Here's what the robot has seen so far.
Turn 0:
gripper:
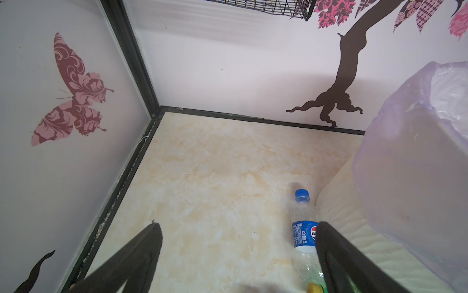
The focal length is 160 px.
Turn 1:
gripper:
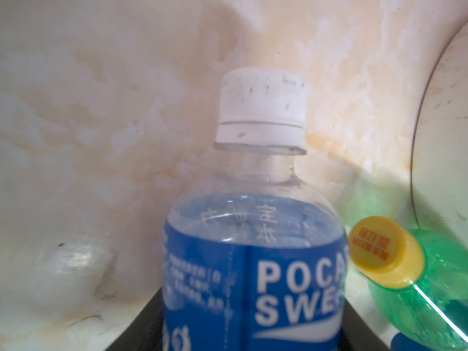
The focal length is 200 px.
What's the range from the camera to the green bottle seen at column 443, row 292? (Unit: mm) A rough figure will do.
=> 95 mm
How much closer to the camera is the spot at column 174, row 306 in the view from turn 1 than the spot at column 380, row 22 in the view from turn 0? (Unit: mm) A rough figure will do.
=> 315 mm
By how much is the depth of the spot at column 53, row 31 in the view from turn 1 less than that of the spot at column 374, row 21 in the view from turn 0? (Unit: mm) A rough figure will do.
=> 300 mm
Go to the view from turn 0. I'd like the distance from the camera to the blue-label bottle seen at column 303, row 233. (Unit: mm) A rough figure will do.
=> 314 mm
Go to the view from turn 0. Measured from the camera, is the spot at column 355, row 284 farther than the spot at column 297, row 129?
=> no
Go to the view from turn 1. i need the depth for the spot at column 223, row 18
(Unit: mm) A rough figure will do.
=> 87 mm
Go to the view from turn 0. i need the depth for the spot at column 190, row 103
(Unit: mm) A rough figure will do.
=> 568 mm
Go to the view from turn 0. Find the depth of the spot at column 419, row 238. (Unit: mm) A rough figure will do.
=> 161 mm
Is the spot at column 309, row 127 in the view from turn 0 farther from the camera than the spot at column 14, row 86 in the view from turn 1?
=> yes
